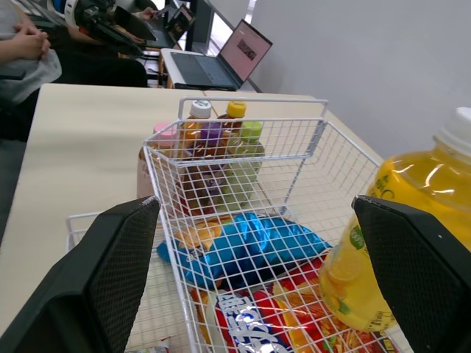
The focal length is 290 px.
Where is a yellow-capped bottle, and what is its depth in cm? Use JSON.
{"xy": [429, 180], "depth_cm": 14.9}
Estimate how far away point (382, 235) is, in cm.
8.6
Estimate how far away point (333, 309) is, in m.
0.230
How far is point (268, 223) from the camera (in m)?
0.355
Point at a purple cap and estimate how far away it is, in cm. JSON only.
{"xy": [213, 130], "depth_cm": 38.3}
